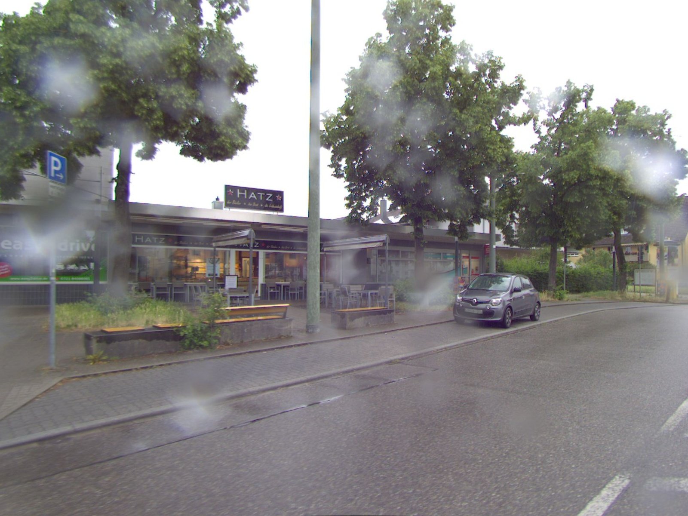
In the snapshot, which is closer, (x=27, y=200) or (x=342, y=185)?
(x=27, y=200)

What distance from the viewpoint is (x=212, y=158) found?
13.9 metres

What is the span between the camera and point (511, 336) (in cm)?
1004

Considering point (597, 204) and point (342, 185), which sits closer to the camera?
point (342, 185)

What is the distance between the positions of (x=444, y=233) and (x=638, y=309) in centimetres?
1917

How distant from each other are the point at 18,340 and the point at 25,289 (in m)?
9.63

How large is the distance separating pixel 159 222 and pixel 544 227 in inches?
759

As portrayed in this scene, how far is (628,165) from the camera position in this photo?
2436 centimetres

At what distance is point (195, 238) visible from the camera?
19463 mm

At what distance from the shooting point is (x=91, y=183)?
17.2 m

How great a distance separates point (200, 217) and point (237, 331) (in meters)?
10.7

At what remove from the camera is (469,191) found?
1867cm

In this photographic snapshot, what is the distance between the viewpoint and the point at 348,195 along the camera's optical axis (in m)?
19.3

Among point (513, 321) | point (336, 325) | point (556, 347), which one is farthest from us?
point (513, 321)

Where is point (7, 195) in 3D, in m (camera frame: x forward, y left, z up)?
(12.75, 9.79, 1.74)

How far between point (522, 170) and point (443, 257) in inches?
303

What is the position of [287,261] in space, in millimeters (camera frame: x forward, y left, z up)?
(27933, 3669, -215)

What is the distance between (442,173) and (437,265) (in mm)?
10013

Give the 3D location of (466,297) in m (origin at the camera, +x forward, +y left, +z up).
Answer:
(12.36, -3.61, -1.12)

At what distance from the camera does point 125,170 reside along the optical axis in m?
13.2

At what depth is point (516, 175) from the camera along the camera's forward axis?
76.7 ft

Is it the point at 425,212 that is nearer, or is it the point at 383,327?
the point at 383,327

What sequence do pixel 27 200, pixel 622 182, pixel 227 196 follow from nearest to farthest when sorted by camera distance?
pixel 27 200 < pixel 227 196 < pixel 622 182
